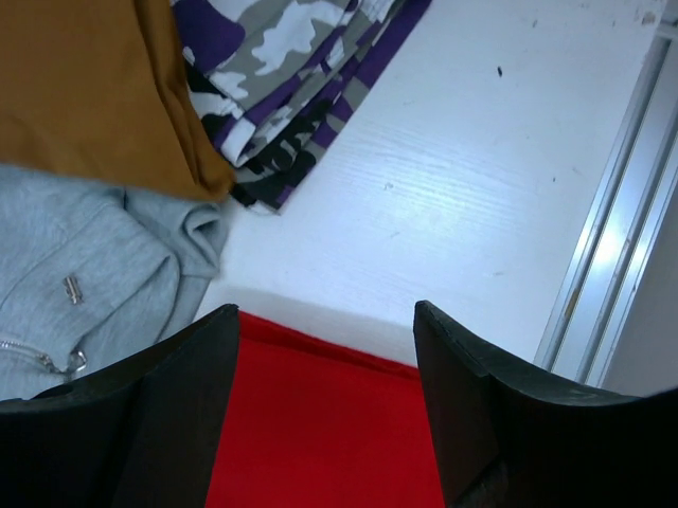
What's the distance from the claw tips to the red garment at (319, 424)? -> 19.5 cm
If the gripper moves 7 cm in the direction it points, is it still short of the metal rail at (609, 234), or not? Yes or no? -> yes
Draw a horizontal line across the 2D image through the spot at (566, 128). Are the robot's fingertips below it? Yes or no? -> yes
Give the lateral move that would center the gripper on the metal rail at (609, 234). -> right by 22.9 cm
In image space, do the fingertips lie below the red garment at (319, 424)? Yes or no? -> no
